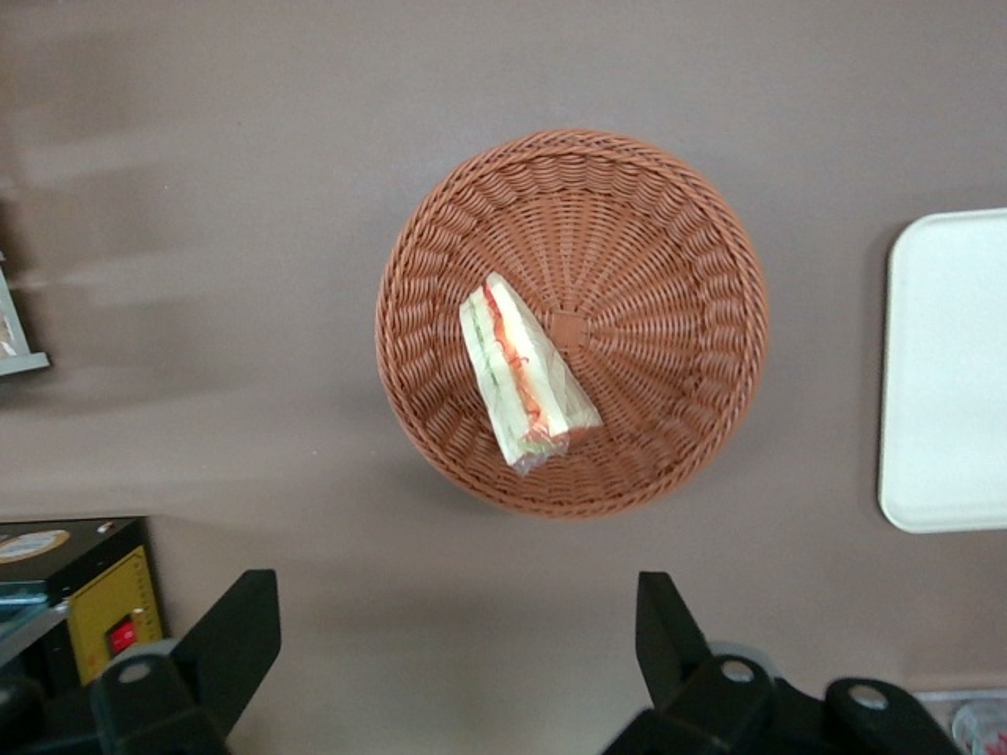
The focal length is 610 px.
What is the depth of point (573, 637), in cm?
56.9
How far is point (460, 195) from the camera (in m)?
0.445
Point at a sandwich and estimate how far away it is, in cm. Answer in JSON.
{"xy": [520, 381], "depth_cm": 42.0}
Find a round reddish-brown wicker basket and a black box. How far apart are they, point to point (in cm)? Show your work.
Round reddish-brown wicker basket: at (661, 252), depth ≈ 48.0 cm
Black box: at (63, 598), depth ≈ 46.1 cm
Gap in the image plane ≈ 53.0 cm
Depth gap = 48.0 − 46.1 = 1.9 cm
Total distance = √(gap in the image plane² + depth gap²) = √(53.0² + 1.9²) = 53.0 cm
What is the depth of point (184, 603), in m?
0.582
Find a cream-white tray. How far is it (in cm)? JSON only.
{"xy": [947, 371], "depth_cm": 50.2}
